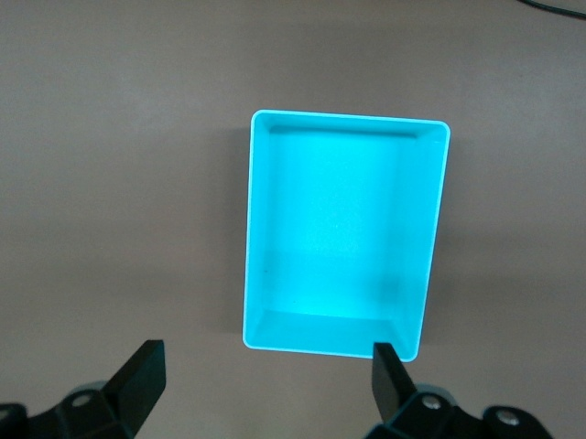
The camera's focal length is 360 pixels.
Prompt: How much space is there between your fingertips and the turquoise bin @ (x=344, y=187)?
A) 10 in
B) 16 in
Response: B

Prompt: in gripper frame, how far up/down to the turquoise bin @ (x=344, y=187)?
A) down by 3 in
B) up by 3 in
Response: B

